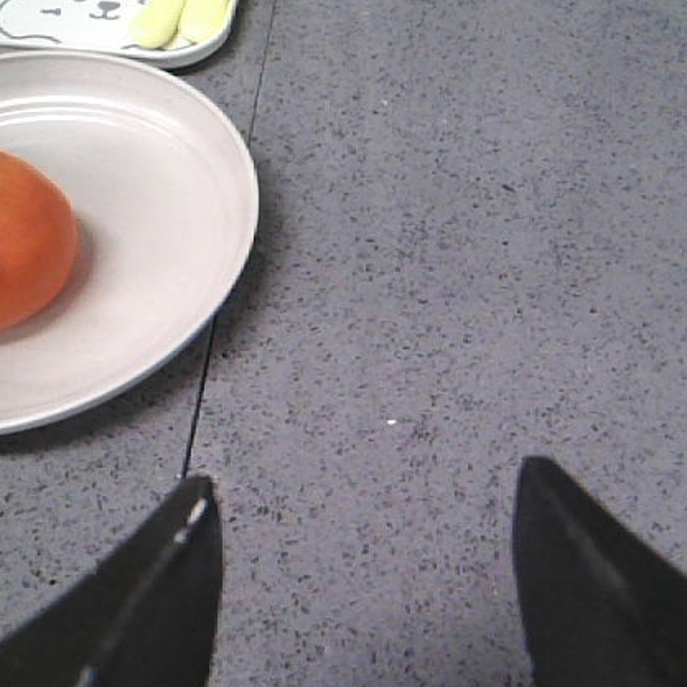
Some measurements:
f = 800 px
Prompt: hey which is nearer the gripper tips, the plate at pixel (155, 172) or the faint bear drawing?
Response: The answer is the plate.

